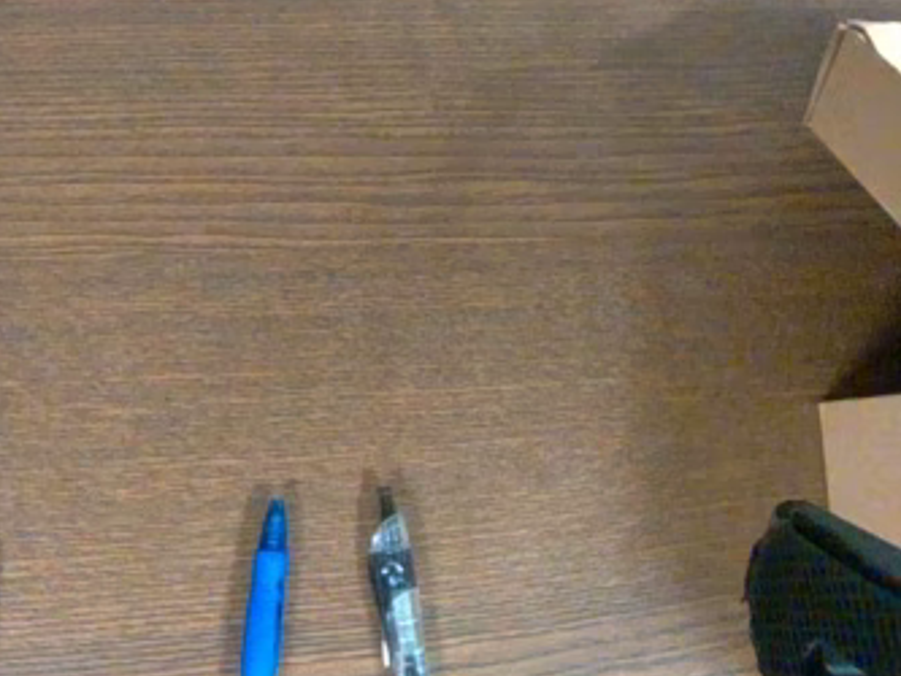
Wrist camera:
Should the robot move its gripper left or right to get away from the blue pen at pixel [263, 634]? right
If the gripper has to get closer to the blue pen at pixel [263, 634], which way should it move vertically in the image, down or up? down
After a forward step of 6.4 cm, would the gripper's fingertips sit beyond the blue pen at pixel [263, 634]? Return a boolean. false
